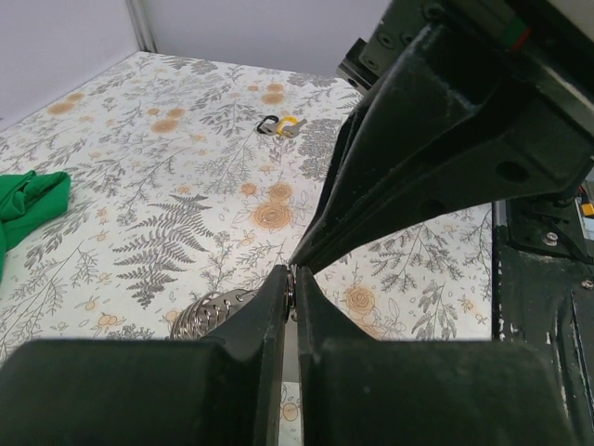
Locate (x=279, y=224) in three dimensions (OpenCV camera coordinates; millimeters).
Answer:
(-21, -4, 398)

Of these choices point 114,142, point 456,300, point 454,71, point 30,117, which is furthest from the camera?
point 30,117

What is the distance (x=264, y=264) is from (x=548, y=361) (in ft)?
0.840

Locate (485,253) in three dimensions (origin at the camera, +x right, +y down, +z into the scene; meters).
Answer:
(0.190, 0.026, 0.365)

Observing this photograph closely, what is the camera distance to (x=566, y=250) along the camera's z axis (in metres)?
0.355

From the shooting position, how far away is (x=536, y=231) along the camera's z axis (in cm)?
37.2

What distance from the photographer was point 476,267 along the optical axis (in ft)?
1.156

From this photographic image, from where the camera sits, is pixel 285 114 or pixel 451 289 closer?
pixel 451 289

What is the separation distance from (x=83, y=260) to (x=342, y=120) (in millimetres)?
391

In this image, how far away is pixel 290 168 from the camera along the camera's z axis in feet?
1.533

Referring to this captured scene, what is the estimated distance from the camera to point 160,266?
35.9 cm

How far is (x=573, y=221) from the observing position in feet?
1.254

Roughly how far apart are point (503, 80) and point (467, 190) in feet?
0.107

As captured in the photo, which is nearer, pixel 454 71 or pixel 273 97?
pixel 454 71

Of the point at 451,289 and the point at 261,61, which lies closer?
the point at 451,289

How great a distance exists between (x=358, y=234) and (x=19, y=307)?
1.134 feet

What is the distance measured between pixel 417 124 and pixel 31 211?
1.437 feet

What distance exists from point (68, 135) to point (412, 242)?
1.683 feet

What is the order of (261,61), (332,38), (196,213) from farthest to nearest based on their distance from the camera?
1. (261,61)
2. (332,38)
3. (196,213)

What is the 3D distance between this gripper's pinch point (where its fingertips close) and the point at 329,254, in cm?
1.9

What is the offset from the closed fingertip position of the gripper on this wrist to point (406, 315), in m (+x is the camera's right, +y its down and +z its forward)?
(0.099, 0.059, 0.168)

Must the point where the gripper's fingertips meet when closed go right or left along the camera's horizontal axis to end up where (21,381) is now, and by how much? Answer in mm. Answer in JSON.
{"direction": "left", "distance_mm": 21}

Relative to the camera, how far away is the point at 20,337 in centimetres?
30.7

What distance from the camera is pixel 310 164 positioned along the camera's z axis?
0.471 meters

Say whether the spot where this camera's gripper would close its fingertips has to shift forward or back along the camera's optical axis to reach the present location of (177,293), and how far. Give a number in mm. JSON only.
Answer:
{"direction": "forward", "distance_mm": 187}

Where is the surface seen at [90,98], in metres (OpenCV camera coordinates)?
(-0.359, -0.223, 0.614)

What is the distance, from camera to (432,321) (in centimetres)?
31.2
